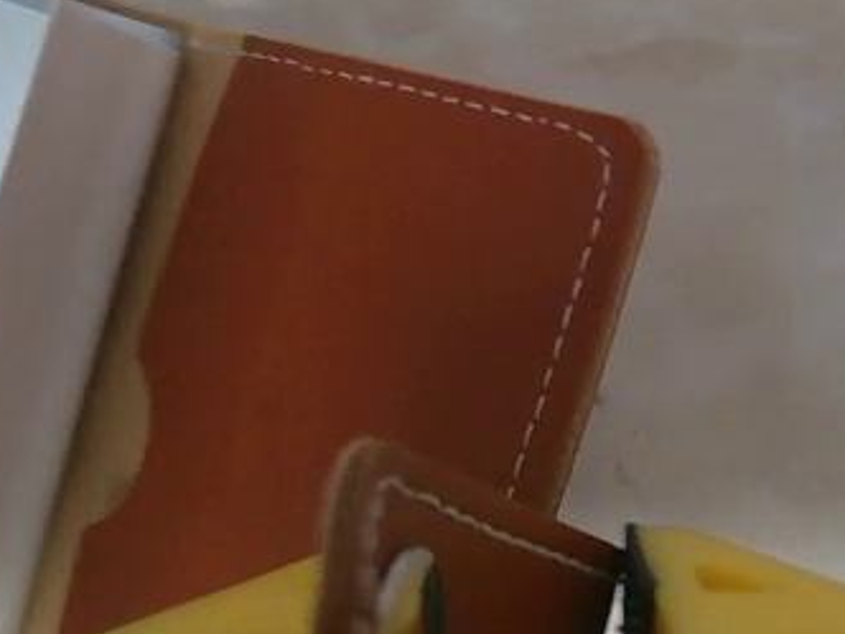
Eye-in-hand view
**In this picture, how far from the camera is the brown leather cover @ (x=528, y=586)? (in inches) Roughly is fine. Answer in JSON.**
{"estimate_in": 3}

